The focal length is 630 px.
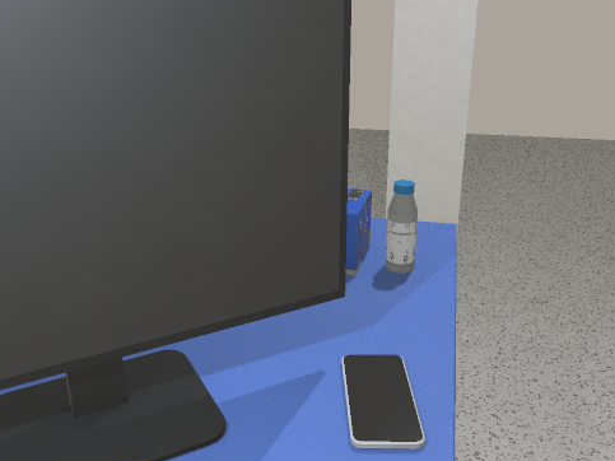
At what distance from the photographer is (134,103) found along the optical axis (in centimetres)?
54.5

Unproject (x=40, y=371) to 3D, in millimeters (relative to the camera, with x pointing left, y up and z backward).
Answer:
(254, -133, -590)

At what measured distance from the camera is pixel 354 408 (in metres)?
0.66

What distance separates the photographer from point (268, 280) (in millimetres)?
682

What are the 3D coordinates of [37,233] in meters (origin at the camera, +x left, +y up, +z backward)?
(0.238, -0.003, -0.544)

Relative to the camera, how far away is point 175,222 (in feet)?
1.98

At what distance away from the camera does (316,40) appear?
2.001 feet

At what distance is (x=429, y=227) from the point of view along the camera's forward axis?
3.684ft

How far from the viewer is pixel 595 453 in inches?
70.70

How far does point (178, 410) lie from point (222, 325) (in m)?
0.10

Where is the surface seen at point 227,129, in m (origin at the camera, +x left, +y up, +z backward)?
(0.077, 0.097, -0.597)

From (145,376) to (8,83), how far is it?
1.171 feet

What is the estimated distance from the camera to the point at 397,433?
62.6cm

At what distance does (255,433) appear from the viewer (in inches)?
25.00
